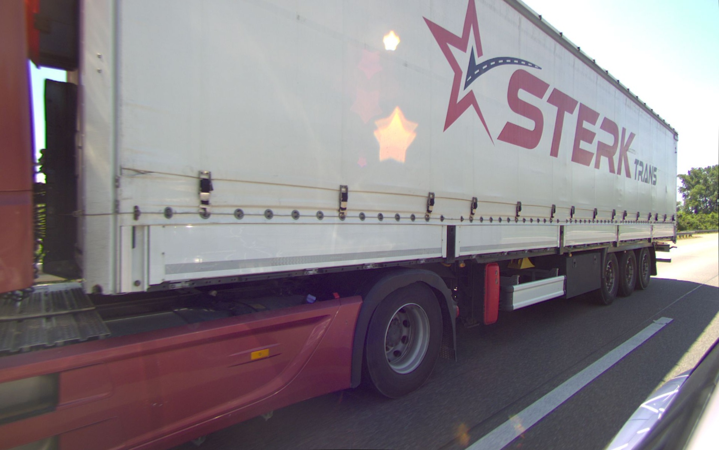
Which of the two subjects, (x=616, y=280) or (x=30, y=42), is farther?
(x=616, y=280)

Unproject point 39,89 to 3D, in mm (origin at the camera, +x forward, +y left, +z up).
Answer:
(1622, 1375, 552)

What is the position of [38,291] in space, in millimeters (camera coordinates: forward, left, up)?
(1622, 1382, -298)

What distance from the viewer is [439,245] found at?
3.36 meters

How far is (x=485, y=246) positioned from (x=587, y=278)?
126 inches

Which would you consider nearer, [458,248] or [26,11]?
[26,11]

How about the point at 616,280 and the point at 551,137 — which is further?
the point at 616,280

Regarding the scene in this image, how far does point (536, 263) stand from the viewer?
563 centimetres

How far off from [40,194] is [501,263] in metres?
5.16

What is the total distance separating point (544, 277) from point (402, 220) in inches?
145

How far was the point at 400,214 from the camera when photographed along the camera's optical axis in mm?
3158

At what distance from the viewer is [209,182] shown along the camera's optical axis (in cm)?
212

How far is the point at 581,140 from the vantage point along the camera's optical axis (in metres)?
5.63

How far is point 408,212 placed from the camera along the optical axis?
3.23 metres

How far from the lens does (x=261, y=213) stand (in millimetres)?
2298

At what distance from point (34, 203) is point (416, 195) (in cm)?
254

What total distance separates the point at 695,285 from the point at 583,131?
6.46 meters

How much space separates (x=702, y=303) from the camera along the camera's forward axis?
686 cm

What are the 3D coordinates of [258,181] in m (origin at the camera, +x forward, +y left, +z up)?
(2.30, 0.59, 0.23)

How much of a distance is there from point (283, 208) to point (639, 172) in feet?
27.2

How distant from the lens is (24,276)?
159 cm

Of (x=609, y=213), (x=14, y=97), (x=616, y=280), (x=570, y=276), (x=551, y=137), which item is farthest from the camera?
(x=616, y=280)

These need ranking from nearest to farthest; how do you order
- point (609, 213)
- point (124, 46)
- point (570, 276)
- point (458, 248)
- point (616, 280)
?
point (124, 46) < point (458, 248) < point (570, 276) < point (609, 213) < point (616, 280)
